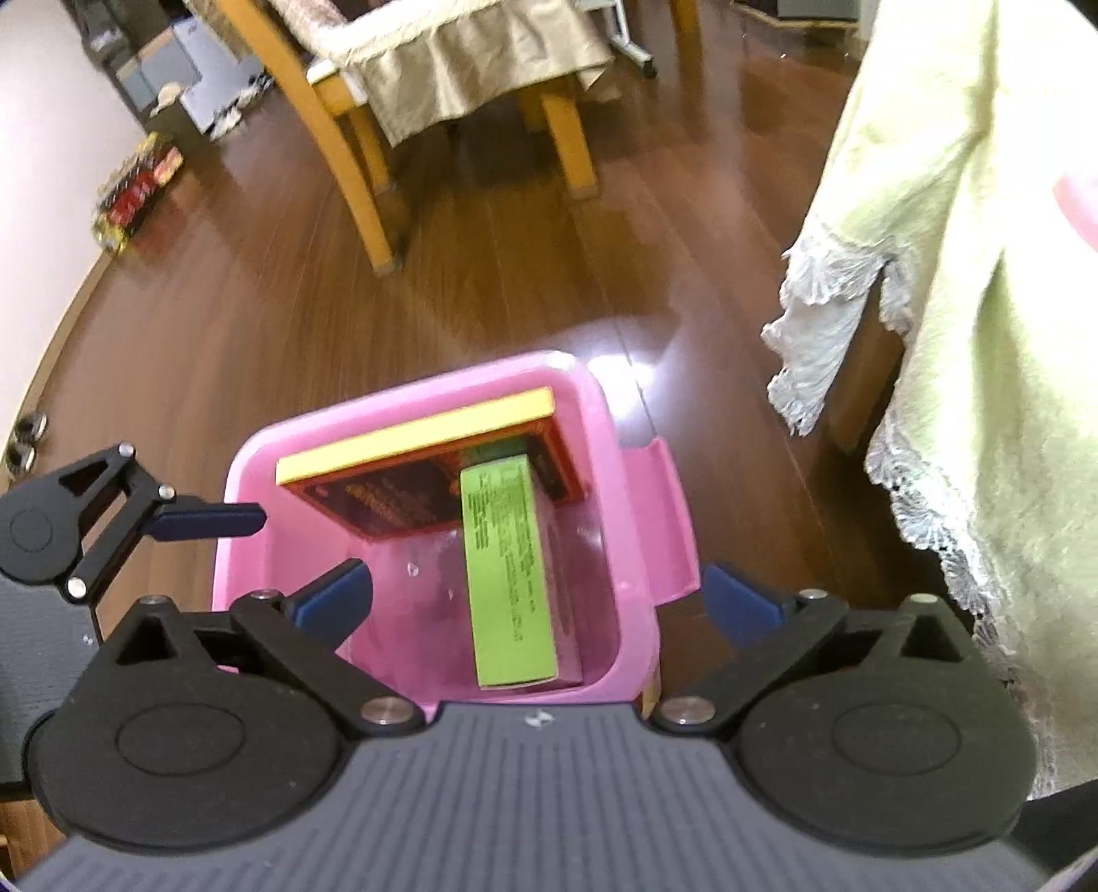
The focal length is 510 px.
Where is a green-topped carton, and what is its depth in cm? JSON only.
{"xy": [508, 569], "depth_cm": 25.4}
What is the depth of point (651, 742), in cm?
5.2
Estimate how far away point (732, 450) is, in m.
0.556
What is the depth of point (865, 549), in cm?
45.6
